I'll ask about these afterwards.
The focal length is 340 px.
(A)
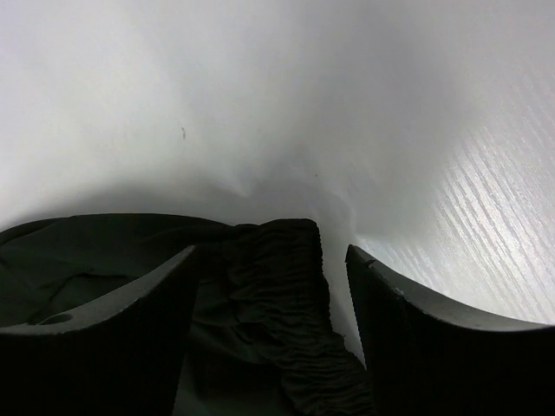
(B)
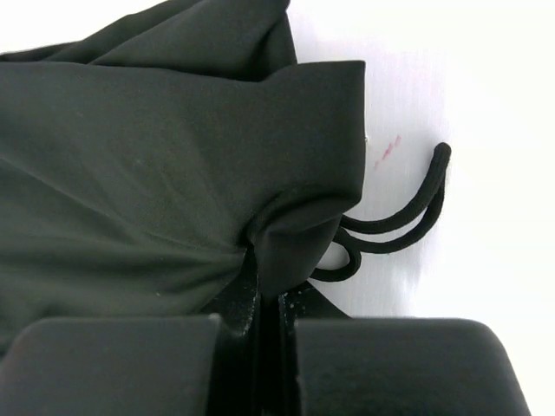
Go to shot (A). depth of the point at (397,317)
9 cm.

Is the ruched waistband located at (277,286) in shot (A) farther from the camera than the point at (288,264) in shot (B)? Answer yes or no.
Yes.

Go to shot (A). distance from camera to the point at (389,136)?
14 cm.

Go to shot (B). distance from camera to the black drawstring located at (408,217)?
13 cm.

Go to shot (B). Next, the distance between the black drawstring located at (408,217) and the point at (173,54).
11 cm.

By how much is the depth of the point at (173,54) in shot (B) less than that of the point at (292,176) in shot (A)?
3 cm.

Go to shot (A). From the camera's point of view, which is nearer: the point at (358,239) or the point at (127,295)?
The point at (127,295).

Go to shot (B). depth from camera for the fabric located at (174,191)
14 cm.

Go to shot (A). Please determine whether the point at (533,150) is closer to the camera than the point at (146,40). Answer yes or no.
Yes.

